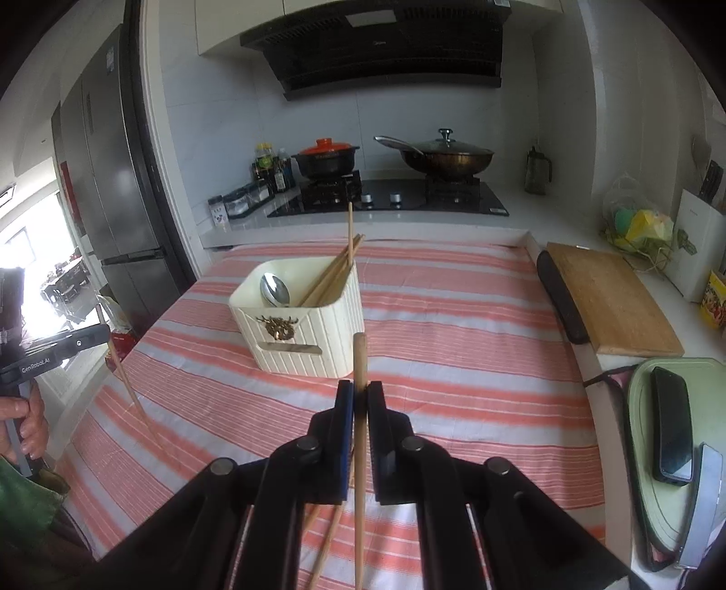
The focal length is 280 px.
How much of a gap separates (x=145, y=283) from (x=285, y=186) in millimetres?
818

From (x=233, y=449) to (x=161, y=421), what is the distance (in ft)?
0.51

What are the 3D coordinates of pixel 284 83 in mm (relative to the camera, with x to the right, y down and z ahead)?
(-308, -960, 838)

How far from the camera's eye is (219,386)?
39.1 cm

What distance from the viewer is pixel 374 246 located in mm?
701

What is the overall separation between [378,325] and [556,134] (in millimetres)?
970

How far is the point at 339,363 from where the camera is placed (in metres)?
0.37

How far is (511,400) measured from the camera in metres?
0.31

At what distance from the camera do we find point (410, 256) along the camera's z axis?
2.094 feet

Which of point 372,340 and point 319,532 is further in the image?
point 372,340

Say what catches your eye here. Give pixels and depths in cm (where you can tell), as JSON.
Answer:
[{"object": "metal spoon", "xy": [275, 288], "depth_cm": 43.4}, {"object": "cream utensil holder", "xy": [300, 331], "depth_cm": 33.6}, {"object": "wooden cutting board", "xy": [613, 304]}, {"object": "cloth", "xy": [342, 551], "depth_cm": 20.3}, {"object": "phone", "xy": [672, 422]}, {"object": "fridge", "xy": [105, 182]}]

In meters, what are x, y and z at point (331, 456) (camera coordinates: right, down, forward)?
(-0.008, 0.043, 0.076)

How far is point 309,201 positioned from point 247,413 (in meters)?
0.79

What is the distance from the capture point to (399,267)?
0.60 metres

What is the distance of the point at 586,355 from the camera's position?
290 mm

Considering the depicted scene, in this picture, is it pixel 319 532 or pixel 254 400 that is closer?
pixel 319 532

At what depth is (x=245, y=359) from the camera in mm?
435

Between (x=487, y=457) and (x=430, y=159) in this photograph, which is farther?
(x=430, y=159)
